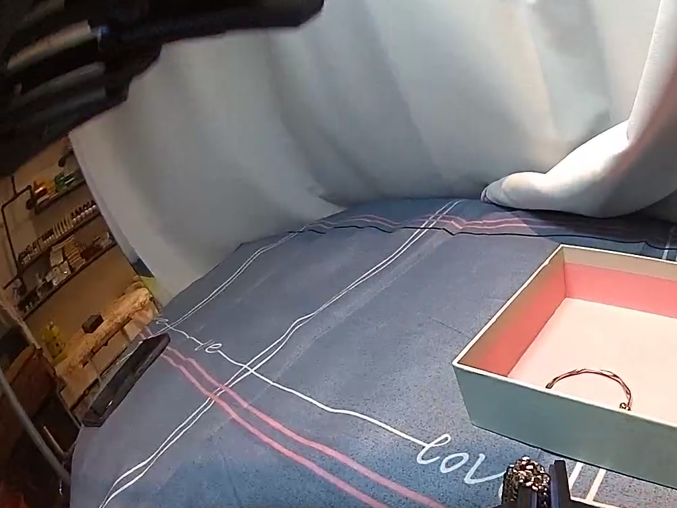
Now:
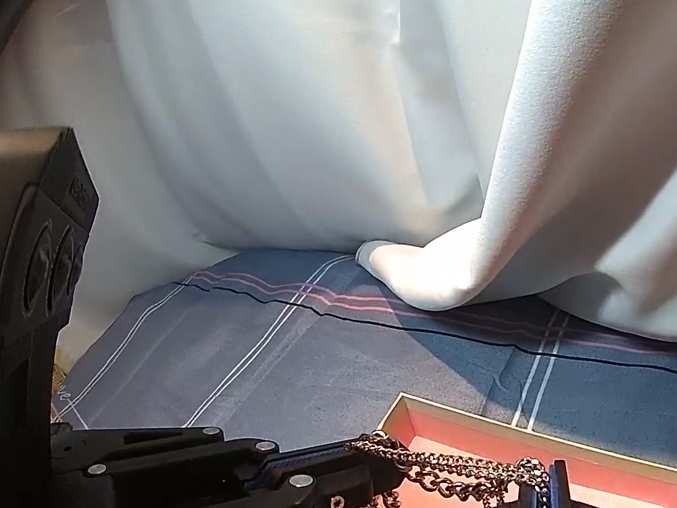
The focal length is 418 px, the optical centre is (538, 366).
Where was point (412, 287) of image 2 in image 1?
[556, 185]
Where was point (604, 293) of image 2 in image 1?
out of view
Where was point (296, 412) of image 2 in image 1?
[440, 290]
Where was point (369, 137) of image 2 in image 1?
[509, 76]
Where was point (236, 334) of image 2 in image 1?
[366, 252]
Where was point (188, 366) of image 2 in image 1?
[313, 277]
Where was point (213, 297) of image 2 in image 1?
[334, 234]
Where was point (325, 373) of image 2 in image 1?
[467, 265]
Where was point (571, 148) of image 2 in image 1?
out of view
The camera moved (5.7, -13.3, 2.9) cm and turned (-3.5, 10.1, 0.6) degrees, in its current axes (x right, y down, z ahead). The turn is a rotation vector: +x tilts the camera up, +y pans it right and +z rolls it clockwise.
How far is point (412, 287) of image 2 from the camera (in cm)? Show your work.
Match in image 1: (556, 185)
Lens distortion: too large to triangulate
Depth ≈ 32.6 cm
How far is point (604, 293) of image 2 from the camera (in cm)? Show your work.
Match in image 1: out of view, so can't triangulate
Depth ≈ 30.8 cm
